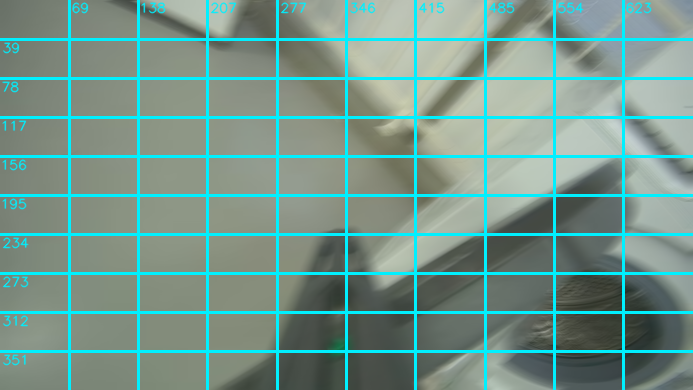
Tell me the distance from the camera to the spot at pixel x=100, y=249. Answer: 512 mm
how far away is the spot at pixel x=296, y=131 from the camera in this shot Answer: 1033 mm
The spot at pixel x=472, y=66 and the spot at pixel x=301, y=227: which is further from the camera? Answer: the spot at pixel x=472, y=66
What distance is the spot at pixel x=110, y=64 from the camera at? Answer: 762 mm
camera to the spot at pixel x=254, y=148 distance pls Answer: 866 mm
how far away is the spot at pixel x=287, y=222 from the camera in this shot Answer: 777 mm
